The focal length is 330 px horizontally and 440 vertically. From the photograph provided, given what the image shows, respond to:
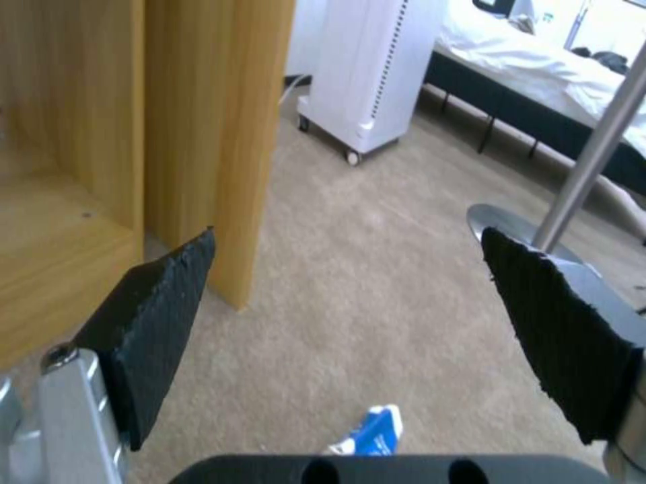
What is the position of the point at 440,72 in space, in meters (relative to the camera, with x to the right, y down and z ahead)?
(0.744, -0.830, 2.111)

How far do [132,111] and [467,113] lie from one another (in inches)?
105.62

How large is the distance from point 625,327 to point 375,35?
1105 mm

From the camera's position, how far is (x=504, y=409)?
2.141ft

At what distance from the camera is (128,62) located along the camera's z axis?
419 millimetres

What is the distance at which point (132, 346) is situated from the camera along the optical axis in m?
0.072

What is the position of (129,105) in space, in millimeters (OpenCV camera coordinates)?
(-270, -141, 441)

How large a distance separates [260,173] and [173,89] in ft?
0.600

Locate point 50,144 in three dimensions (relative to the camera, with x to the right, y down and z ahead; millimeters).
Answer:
(-487, -128, 565)

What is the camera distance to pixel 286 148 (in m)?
1.169

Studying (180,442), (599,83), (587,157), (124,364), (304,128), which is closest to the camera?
(124,364)

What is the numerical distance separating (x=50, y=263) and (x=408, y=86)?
4.029 feet

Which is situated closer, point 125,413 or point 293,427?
point 125,413

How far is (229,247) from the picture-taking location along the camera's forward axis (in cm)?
57.3

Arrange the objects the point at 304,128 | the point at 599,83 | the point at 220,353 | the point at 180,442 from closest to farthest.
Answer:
the point at 180,442
the point at 220,353
the point at 304,128
the point at 599,83

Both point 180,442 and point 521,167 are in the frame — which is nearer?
point 180,442

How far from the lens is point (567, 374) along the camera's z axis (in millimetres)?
84

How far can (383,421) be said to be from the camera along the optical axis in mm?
492

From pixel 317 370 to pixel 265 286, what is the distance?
0.181 m

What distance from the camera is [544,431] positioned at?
25.37 inches

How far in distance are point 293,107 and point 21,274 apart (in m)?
1.212

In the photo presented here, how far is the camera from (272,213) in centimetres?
86.7

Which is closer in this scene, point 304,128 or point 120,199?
point 120,199
